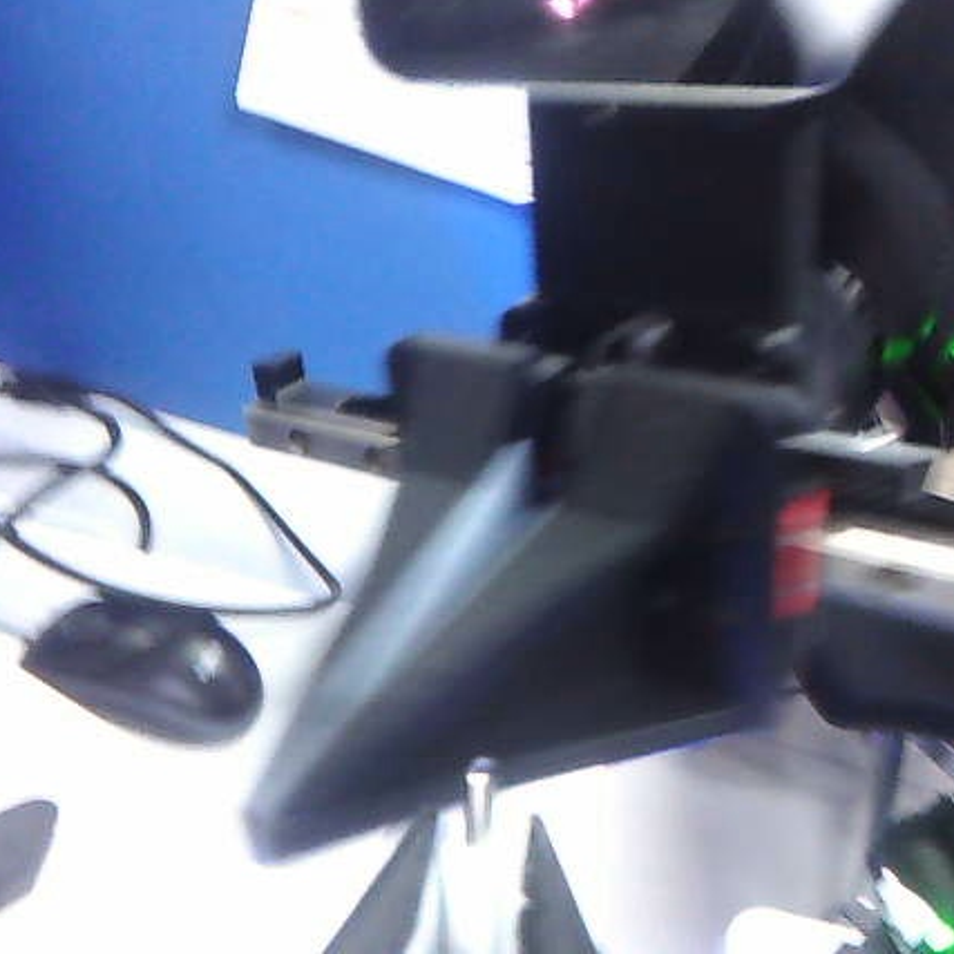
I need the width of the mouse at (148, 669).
Best guess: 5.9 centimetres.
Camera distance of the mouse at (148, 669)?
About 45.4 centimetres from the camera.
